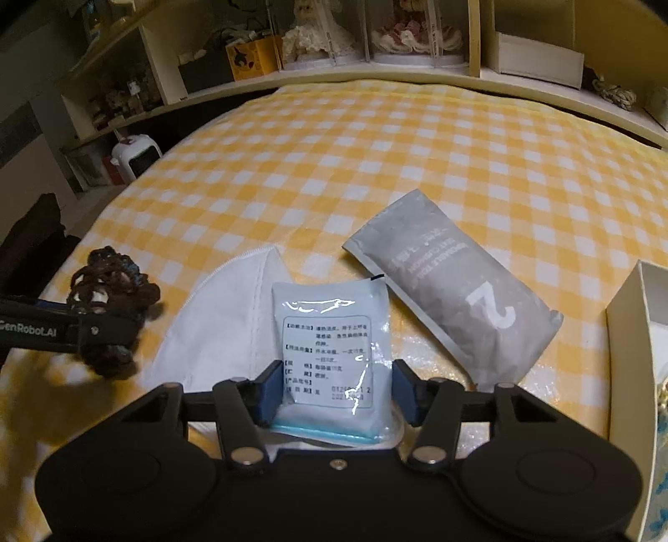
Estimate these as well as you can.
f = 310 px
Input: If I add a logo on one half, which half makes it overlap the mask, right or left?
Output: Left.
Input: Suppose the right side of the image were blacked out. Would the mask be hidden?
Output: No.
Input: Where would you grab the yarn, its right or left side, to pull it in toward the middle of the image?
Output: Right.
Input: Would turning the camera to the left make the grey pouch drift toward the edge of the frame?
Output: Yes.
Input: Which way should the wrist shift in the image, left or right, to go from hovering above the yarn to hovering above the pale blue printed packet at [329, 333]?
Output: Right.
